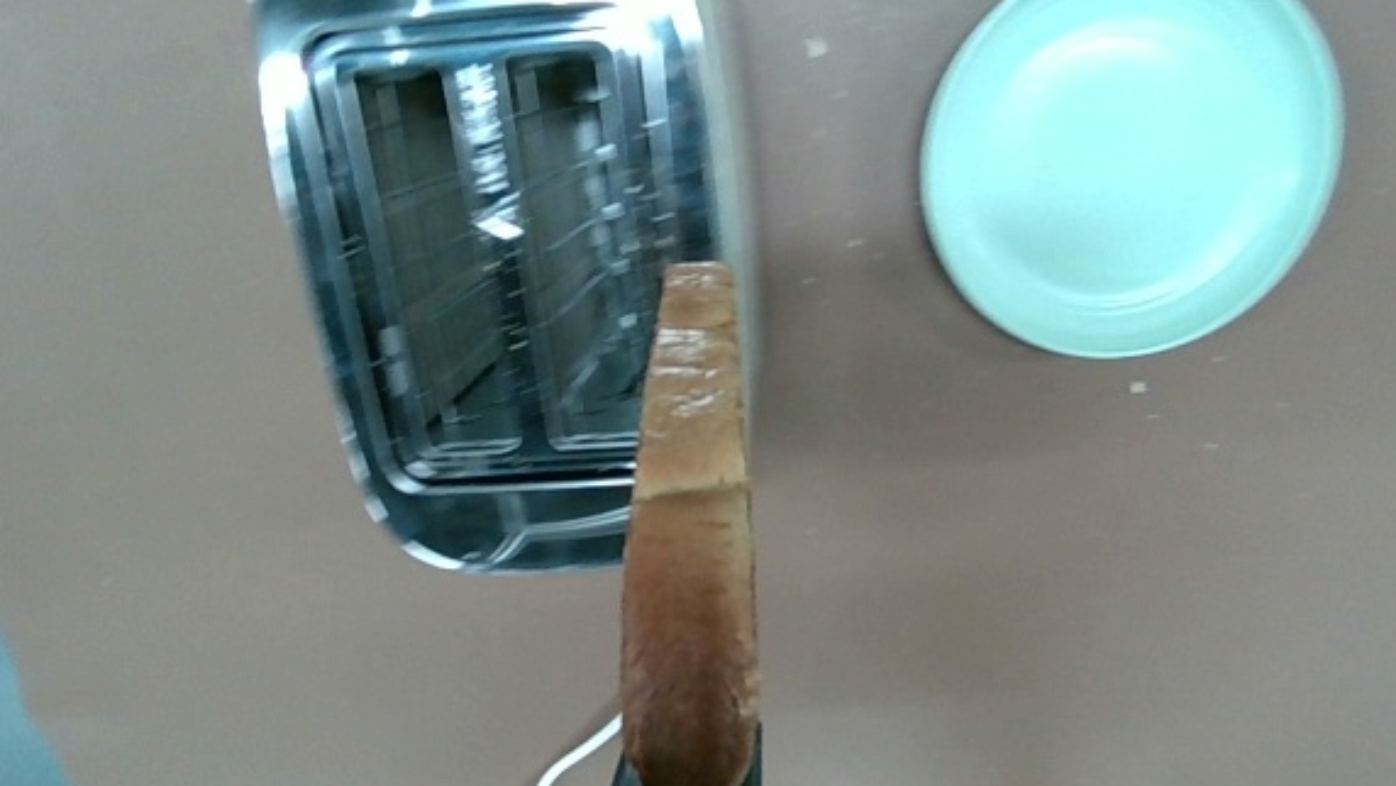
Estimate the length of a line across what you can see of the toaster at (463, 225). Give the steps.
Real size ~ 14.9 cm
Edge pixels: (295, 237), (721, 207)
Apparent size = sqrt((721 - 295)**2 + (237 - 207)**2) = 427 px
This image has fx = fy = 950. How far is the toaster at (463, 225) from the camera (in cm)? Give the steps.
Depth = focal length * real size / apparent size = 950 * 14.9 / 427 = 33.1 cm
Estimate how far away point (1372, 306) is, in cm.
50.3
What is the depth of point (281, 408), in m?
0.550
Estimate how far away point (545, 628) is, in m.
0.595
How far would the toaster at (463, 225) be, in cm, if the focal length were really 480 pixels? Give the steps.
Depth = focal length * real size / apparent size = 480 * 14.9 / 427 = 16.7 cm
